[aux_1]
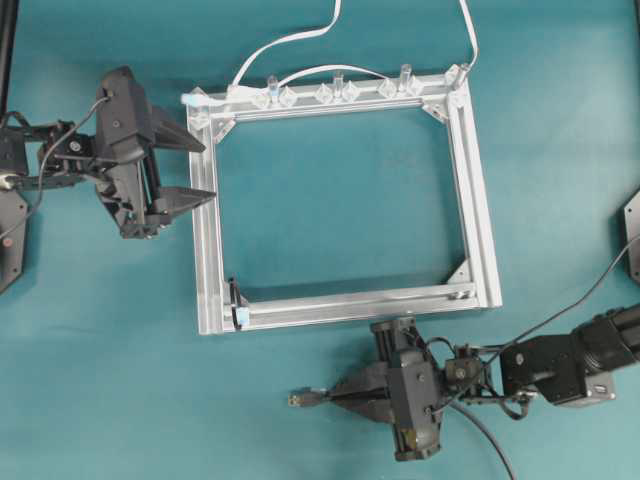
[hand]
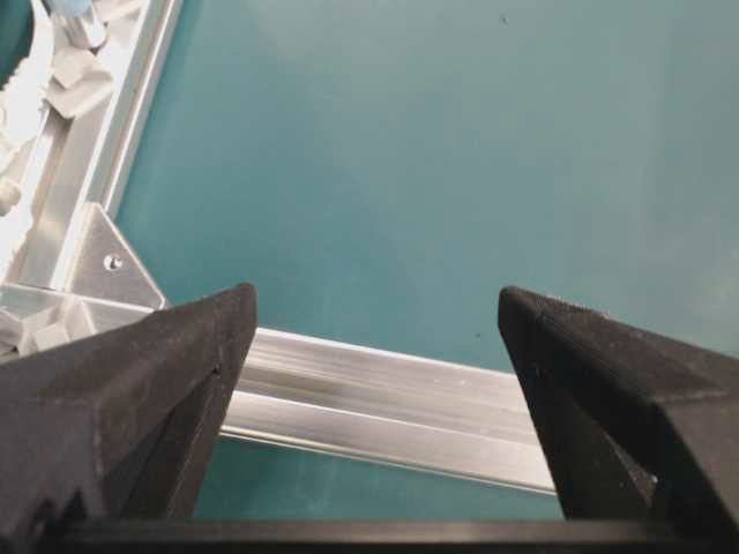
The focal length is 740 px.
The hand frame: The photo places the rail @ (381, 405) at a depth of 8.2 in.
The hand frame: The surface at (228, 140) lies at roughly 10.1 in from the camera.
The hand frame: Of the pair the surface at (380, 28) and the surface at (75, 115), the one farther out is the surface at (380, 28).
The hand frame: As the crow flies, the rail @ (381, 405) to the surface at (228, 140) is 4.3 in.
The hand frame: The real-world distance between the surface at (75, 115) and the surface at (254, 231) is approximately 2.6 in.
